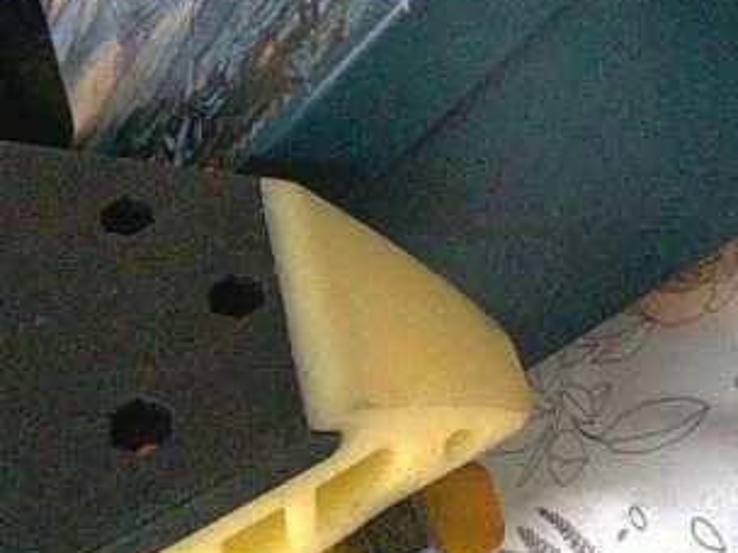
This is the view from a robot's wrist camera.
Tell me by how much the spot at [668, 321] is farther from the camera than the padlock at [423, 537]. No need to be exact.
5 cm
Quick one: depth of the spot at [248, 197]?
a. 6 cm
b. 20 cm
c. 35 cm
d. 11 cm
d
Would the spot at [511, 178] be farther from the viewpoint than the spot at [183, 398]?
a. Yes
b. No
a
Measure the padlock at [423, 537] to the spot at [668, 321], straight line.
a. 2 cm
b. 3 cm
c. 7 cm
c
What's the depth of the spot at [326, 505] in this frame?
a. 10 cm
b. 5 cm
a
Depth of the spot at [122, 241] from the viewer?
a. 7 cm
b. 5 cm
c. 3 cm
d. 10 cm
d
